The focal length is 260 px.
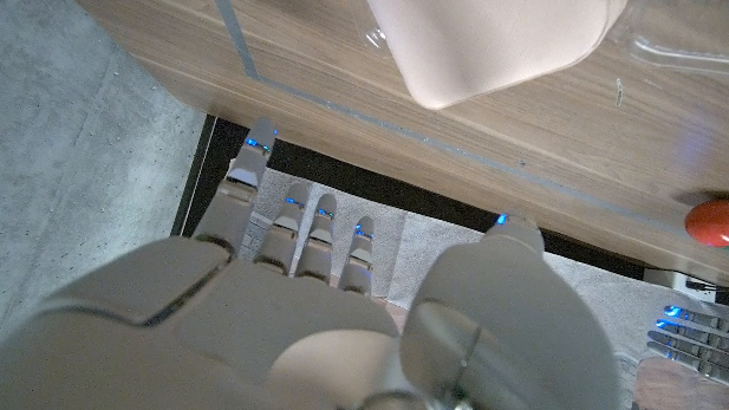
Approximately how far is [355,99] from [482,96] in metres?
0.163

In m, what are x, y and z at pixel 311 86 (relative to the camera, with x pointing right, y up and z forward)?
(-0.074, 0.152, 0.370)

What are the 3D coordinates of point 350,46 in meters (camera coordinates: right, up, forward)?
(-0.015, 0.150, 0.274)

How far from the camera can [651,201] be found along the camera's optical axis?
39.3 cm

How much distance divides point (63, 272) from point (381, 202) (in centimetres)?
59.7

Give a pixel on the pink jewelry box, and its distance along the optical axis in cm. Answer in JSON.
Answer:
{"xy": [496, 38], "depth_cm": 11.6}

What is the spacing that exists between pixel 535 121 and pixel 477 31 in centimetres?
23.2

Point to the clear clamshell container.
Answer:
[685, 53]

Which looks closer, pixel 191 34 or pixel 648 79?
pixel 648 79

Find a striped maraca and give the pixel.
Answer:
[718,220]

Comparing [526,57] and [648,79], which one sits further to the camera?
[648,79]

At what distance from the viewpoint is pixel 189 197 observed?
0.587m

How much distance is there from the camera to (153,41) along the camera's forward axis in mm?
378

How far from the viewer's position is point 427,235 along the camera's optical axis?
0.611m

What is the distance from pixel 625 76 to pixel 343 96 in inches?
11.24

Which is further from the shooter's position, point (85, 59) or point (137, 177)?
point (137, 177)

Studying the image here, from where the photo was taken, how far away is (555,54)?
10.8 centimetres

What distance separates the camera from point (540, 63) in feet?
0.370

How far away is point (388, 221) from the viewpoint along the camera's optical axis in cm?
59.9

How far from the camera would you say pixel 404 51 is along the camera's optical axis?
14.4 centimetres
